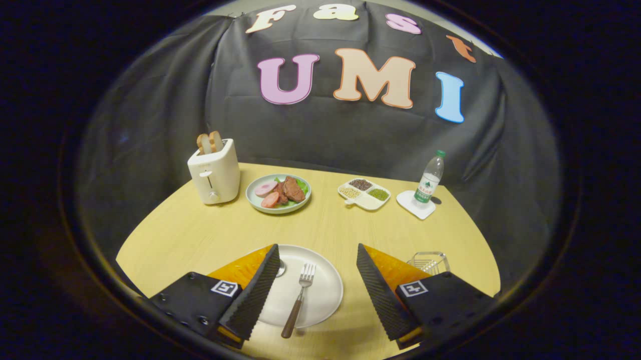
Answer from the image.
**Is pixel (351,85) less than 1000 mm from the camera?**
yes

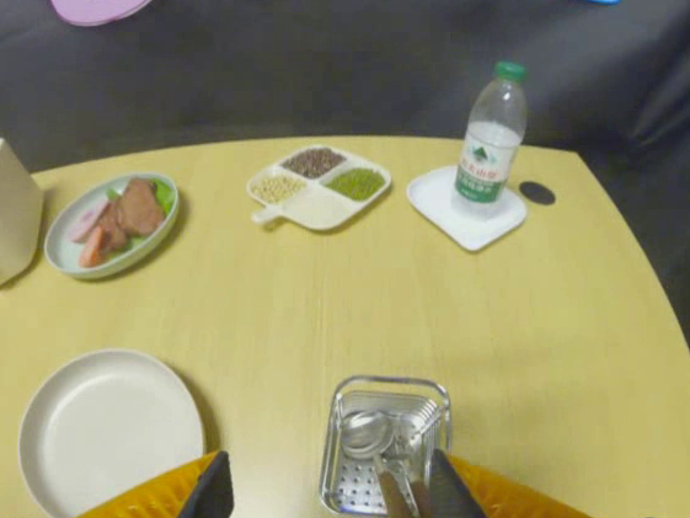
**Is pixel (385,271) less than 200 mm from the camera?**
no

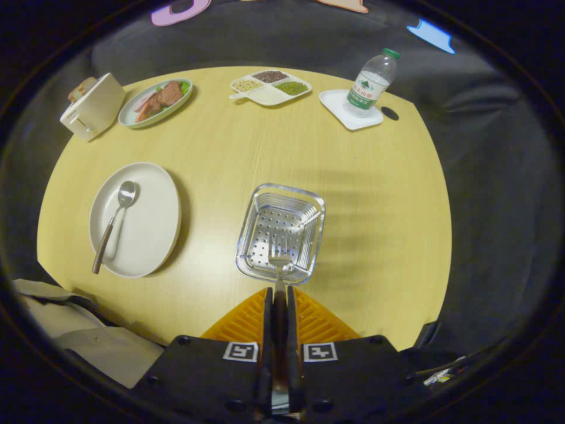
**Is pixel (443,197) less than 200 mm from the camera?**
no

